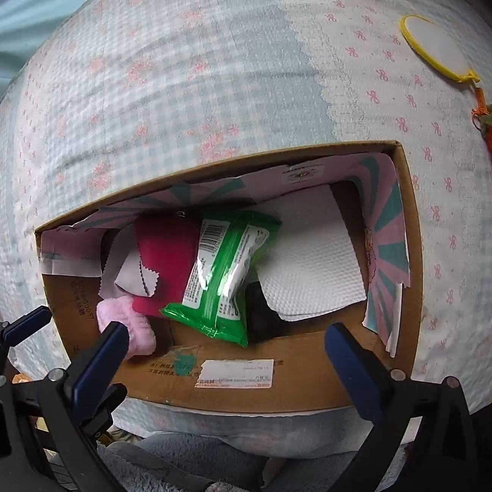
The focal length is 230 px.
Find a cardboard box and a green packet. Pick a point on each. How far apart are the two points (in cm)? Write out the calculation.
Cardboard box: pixel (305, 380), depth ≈ 15.3 cm
Green packet: pixel (234, 238), depth ≈ 18.5 cm
Offset in the image plane ≈ 12.2 cm
Depth offset = 18.5 − 15.3 = 3.2 cm
Distance = √(offset in the image plane² + depth offset²) = √(12.2² + 3.2²) = 12.6 cm
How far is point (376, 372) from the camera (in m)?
0.069
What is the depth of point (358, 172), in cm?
14.0
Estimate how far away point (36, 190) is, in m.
0.310
